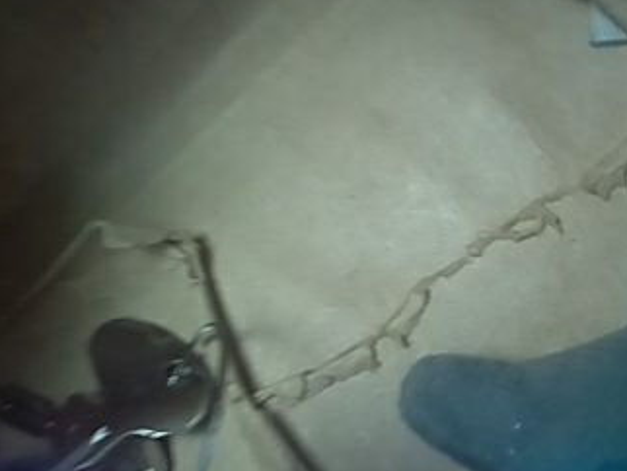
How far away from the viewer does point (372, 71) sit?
5.4 in
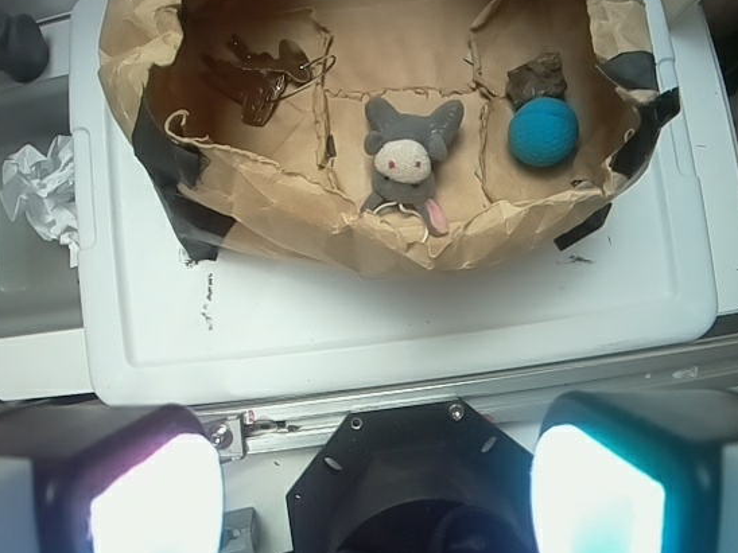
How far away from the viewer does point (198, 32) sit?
11.2 in
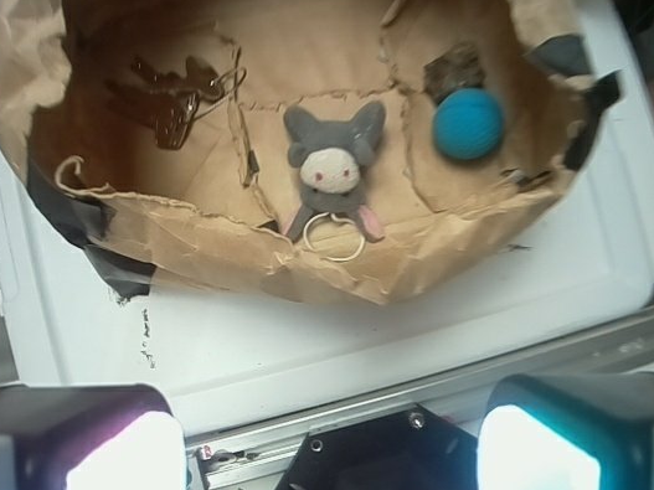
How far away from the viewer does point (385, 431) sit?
9.2 in
